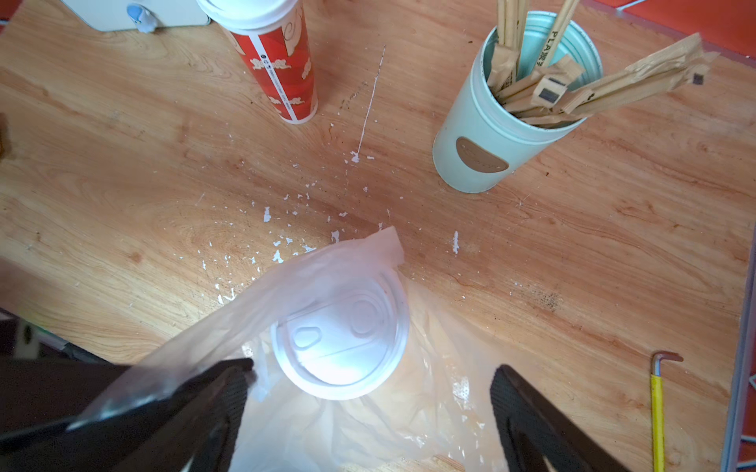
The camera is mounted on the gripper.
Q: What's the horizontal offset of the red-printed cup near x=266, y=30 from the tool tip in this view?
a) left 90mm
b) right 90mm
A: a
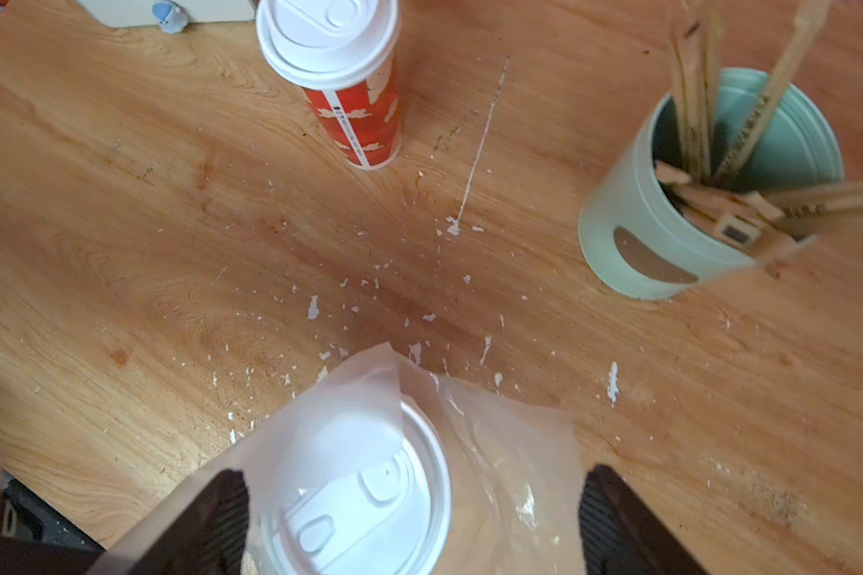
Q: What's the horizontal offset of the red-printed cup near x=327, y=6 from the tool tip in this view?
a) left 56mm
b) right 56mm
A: a
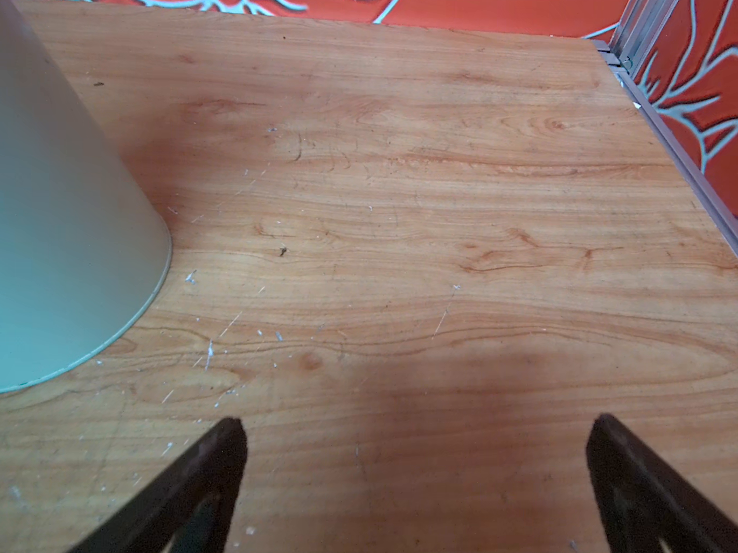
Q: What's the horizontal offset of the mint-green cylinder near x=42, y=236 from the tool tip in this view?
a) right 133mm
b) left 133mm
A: b
